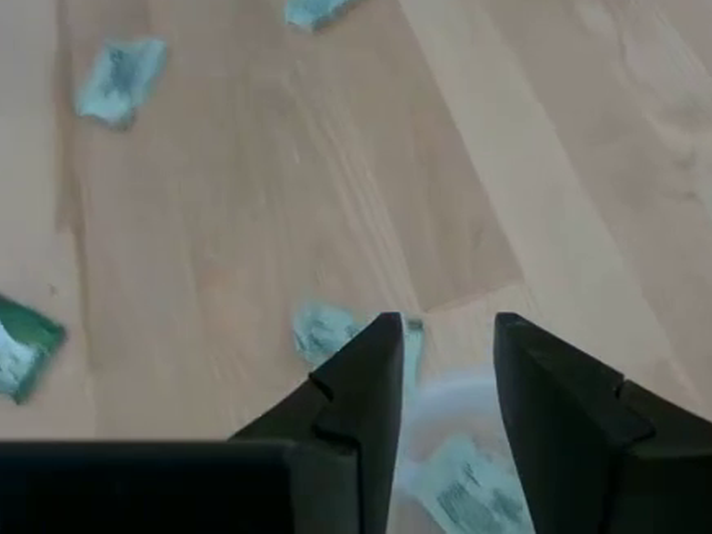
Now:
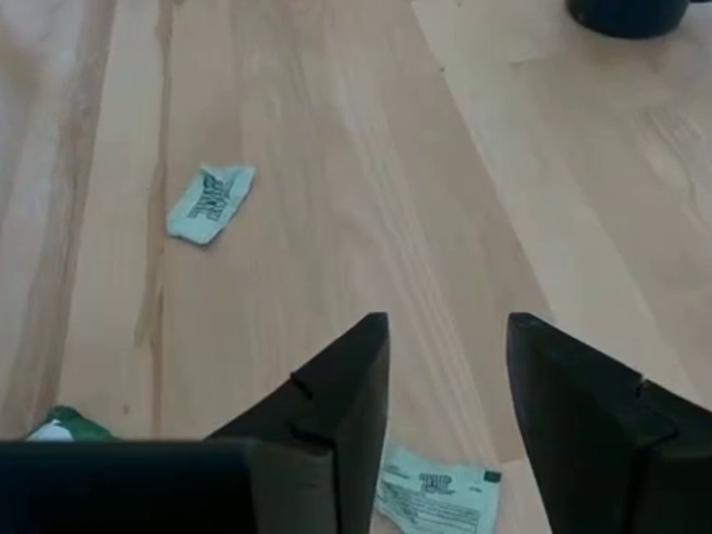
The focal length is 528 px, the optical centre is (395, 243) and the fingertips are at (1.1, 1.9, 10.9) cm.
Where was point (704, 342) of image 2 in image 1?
[623, 191]
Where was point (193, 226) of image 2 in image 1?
[104, 106]
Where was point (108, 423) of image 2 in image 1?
[35, 303]
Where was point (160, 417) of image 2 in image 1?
[89, 296]
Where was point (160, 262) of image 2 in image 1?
[72, 144]
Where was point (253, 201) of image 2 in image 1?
[167, 77]
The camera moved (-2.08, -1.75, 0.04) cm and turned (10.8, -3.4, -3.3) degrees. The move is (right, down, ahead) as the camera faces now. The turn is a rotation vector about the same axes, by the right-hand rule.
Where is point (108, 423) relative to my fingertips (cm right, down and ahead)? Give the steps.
Match in image 1: (35, 303)
Lens distortion: small
Without the rotation = (35, 303) rotated by (-10.8, 3.4, 3.3) degrees = (62, 383)
Shift in x = 62 - 108 = -46 px
Pixels from centre = 62 - 395 = -333 px
Depth = (focal length * move right - pixels from centre * move ahead) / shift = (528 * (-2.08) - (-333) * 0.04) / (-46) = (-1098.24 - (-13.32)) / (-46) = -1084.92 / (-46) = 23.6 cm
Right of the camera ~ -13.0 cm
Down from the camera ~ 8.2 cm
From the fingertips = (right, down, depth) - fingertips = (-13.0, 8.2, 23.6) - (1.1, 1.9, 10.9) = (-14.1, 6.3, 12.7) cm
Is that point where the fingertips would close? no
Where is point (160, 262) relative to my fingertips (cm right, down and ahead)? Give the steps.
Match in image 1: (72, 144)
Lens distortion: small
Without the rotation = (72, 144) rotated by (-10.8, 3.4, 3.3) degrees = (122, 230)
Shift in x = 122 - 160 = -38 px
Pixels from centre = 122 - 395 = -273 px
Depth = (focal length * move right - pixels from centre * move ahead) / shift = (528 * (-2.08) - (-273) * 0.04) / (-38) = (-1098.24 - (-10.92)) / (-38) = -1087.32 / (-38) = 28.6 cm
Right of the camera = (x - centre x) * depth / focal length = (160 - 395) * 28.6 / 528 = -12.7 cm
Down from the camera = (y - centre y) * depth / focal length = (262 - 243) * 28.6 / 528 = 1.0 cm
From the fingertips = (right, down, depth) - fingertips = (-12.7, 1.0, 28.6) - (1.1, 1.9, 10.9) = (-13.8, -0.9, 17.7) cm
Is that point where the fingertips would close? no
